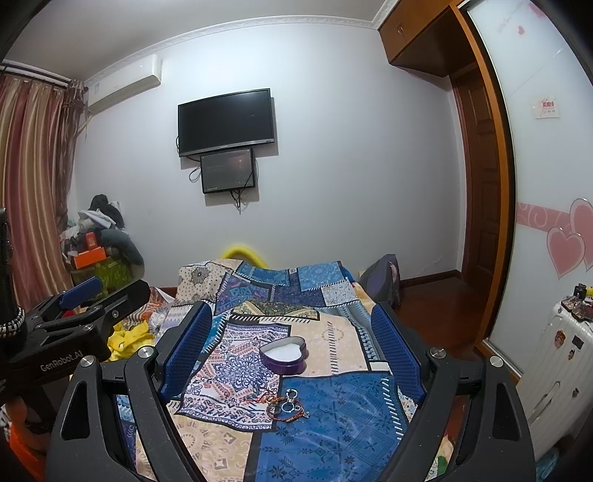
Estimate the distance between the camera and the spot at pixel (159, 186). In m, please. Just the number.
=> 1.62
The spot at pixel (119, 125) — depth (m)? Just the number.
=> 1.46
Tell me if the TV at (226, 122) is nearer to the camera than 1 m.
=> no
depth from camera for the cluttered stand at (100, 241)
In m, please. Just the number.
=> 1.35
